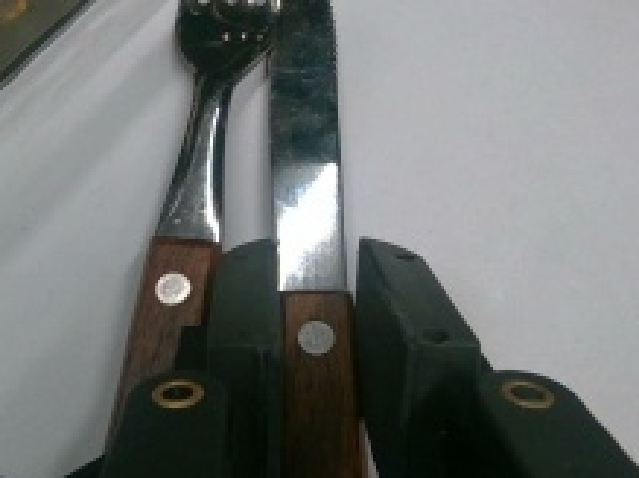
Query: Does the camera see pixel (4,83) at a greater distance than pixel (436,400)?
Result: Yes
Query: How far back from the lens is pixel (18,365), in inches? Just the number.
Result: 4.1
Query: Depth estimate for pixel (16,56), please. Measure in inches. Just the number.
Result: 5.1
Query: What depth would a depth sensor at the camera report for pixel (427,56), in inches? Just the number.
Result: 6.0
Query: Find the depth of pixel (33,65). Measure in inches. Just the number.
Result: 5.4
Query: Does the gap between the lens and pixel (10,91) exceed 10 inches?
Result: No
